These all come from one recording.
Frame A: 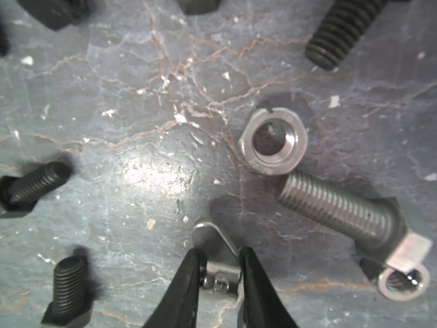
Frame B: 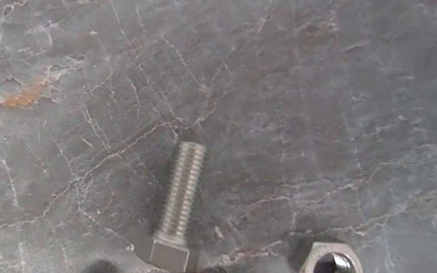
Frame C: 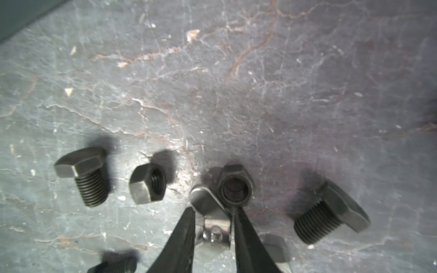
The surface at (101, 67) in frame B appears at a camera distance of 0.141 m.
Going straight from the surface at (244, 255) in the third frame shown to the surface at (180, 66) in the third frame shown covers 0.098 m.
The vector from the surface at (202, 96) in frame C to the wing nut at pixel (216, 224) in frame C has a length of 0.073 m.
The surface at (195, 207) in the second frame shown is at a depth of 0.146 m.
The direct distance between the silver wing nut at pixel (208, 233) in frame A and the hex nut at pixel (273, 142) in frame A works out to 0.048 m.
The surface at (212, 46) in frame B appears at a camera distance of 0.153 m.
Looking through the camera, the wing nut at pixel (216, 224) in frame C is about 0.092 m away.
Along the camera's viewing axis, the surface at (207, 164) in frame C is 0.099 m out.
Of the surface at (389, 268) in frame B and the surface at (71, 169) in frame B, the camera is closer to the surface at (71, 169) in frame B.
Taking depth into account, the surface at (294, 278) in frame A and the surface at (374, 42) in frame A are 0.106 m apart.
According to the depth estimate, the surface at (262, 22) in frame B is 0.159 m from the camera.
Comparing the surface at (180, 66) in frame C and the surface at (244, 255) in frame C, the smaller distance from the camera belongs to the surface at (244, 255) in frame C.
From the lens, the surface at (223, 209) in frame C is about 0.091 m away.
